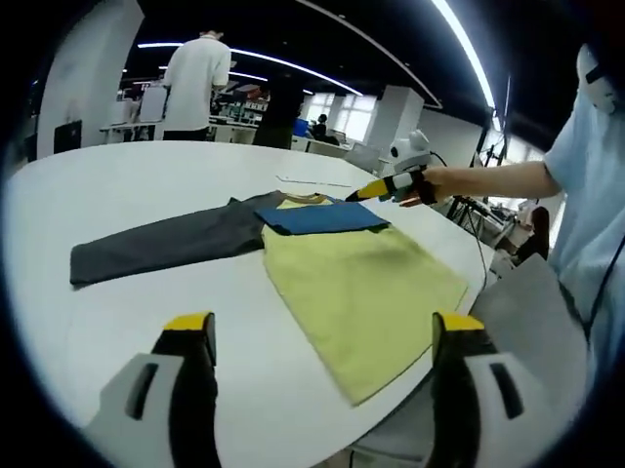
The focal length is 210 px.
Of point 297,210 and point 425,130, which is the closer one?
point 297,210

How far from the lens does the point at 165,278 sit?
18.0 centimetres

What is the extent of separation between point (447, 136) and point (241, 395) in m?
5.630

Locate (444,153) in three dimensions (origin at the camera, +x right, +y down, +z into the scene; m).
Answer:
(3.042, -1.867, 4.171)

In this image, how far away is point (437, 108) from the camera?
4016 millimetres

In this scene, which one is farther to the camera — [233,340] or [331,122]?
[331,122]

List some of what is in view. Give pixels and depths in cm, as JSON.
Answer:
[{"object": "grey sleeve", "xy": [161, 246], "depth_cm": 21.4}]

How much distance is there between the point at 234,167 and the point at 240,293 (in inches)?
20.59

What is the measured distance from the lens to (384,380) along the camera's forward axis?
0.154 metres

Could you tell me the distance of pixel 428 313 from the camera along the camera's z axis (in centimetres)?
25.6

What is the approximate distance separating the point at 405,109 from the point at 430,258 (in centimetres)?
460.3

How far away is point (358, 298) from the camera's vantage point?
25.3cm

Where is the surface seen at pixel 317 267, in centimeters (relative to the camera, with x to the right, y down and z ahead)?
(-0.5, 5.4, 28.4)

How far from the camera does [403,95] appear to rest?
3.652m

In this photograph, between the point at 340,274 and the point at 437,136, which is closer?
the point at 340,274

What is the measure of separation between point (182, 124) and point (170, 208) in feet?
3.889

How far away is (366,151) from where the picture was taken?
119.35 inches

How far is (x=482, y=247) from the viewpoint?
2.206 ft
